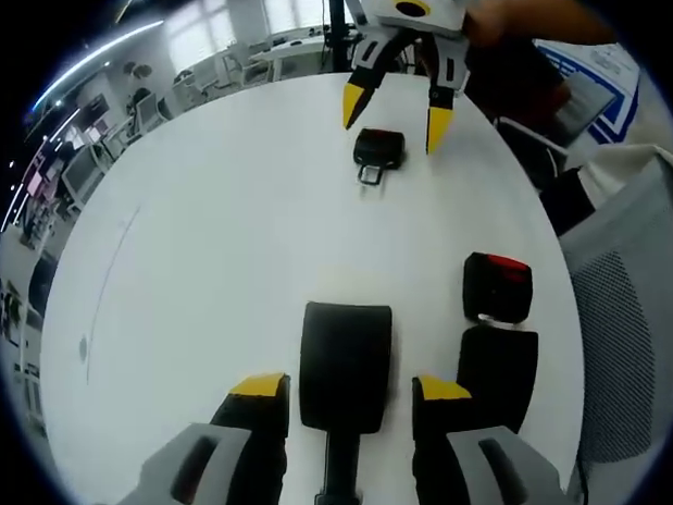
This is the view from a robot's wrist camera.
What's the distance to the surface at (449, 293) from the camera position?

15.4 cm or so.

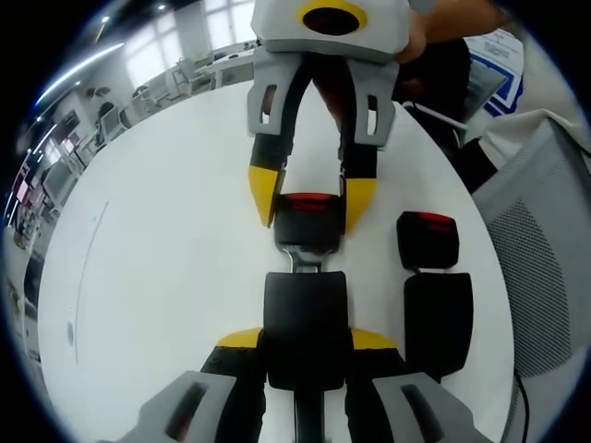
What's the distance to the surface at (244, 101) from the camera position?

33.3 cm or so.

